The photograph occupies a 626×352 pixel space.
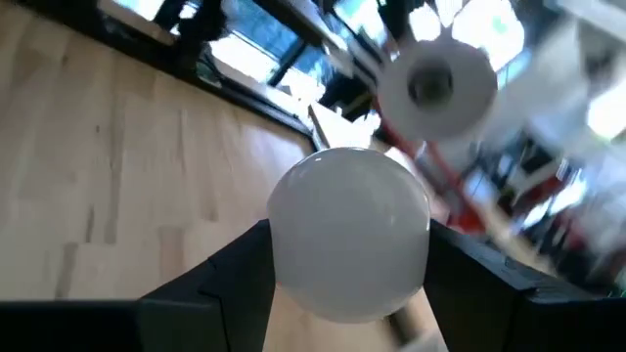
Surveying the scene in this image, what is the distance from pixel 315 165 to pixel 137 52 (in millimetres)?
631

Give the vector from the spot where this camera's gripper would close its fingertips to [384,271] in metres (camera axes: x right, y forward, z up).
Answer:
(0.009, -0.018, -0.009)

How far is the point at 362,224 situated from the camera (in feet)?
0.297

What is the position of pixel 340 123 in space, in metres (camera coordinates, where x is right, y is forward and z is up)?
(0.092, 1.275, 0.215)

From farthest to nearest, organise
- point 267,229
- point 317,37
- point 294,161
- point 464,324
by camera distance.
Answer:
point 317,37 → point 294,161 → point 267,229 → point 464,324

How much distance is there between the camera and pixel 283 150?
2.467ft

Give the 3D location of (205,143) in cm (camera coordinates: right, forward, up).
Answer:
(-20.0, 56.6, 6.1)

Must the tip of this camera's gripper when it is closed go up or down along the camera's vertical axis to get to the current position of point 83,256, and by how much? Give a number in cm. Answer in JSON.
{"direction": "down", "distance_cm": 6.0}

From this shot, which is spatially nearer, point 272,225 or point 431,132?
point 272,225

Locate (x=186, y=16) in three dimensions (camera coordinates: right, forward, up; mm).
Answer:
(-244, 581, 298)

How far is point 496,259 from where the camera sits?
0.073 meters

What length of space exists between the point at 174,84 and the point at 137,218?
1.120 feet

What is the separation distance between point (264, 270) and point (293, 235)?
13mm

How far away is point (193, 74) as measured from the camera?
2.127 ft

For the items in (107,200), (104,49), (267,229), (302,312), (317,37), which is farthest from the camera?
(317,37)

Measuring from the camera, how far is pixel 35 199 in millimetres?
315

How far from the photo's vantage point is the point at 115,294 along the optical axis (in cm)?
30.8

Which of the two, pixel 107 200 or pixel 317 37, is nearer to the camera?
pixel 107 200

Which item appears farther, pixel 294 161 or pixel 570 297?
pixel 294 161

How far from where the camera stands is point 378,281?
92 mm

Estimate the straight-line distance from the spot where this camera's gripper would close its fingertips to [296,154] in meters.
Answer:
0.684

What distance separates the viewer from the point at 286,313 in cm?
43.6

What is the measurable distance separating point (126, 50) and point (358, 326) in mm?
634

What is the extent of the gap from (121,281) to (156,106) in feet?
1.064

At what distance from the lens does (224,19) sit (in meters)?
0.576

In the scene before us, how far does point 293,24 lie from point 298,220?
3.472 feet

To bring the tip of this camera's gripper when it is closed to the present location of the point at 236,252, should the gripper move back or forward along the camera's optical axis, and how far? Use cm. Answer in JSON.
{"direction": "back", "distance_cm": 3.1}
